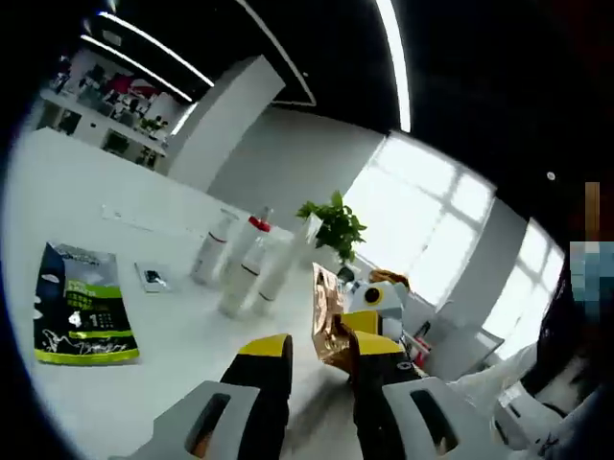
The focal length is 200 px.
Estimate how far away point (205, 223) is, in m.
0.558
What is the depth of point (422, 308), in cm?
195.7
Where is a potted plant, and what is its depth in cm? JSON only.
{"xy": [338, 235], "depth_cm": 95.8}
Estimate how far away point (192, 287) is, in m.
0.259
